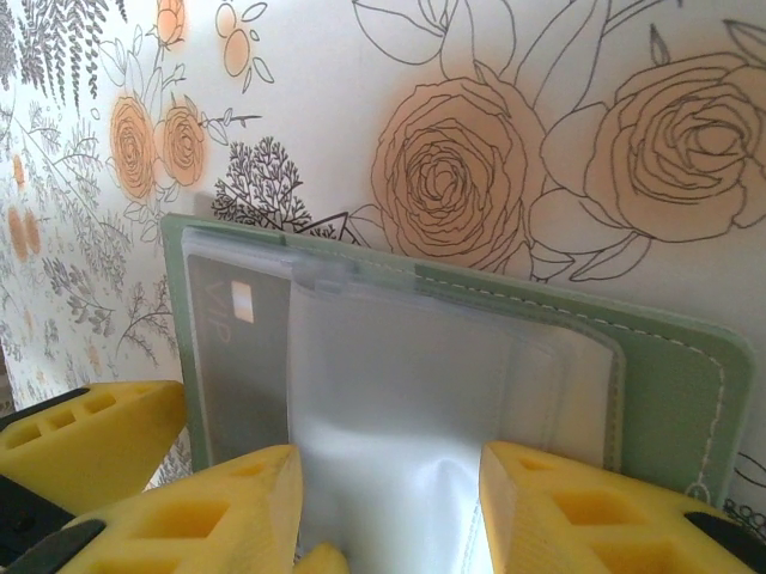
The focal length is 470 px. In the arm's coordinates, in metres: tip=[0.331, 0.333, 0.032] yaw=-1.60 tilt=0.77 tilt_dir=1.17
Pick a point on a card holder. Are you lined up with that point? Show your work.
Card holder: at (670, 395)
Spot straight below the gripper: (416, 449)
Error right in the image ≈ 0.044 m
Error up in the image ≈ 0.021 m
Image right, in the arm's axes = (cos(yaw), sin(yaw)) = (cos(-1.60), sin(-1.60)) = (-0.029, -1.000)
Image up, in the arm's axes = (-sin(yaw), cos(yaw)) = (1.000, -0.029)
Move = error right × image right + error up × image up = 0.044 × (-0.029, -1.000) + 0.021 × (1.000, -0.029) = (0.020, -0.045) m
Goal = tip + move = (0.331, 0.333) + (0.020, -0.045) = (0.351, 0.288) m
Length of the move = √(0.020² + (-0.045)²) = 0.049 m
Lined up (within 0.02 m)? 0.049 ≥ 0.02, so no
